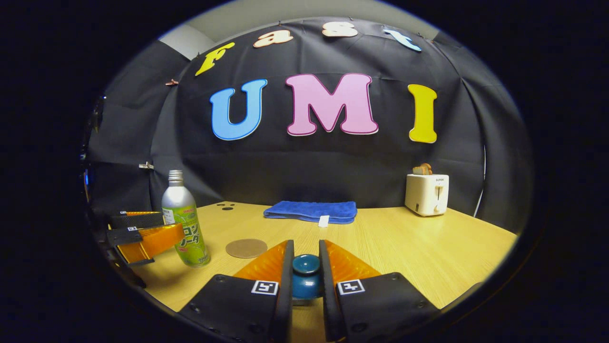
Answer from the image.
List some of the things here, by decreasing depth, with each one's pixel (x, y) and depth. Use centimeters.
blue letter U: [223, 129], 62.3 cm
blue towel: [339, 213], 53.0 cm
pink letter M: [351, 92], 51.6 cm
yellow letter I: [422, 131], 49.4 cm
white toaster: [426, 195], 40.9 cm
round brown coaster: [247, 248], 29.9 cm

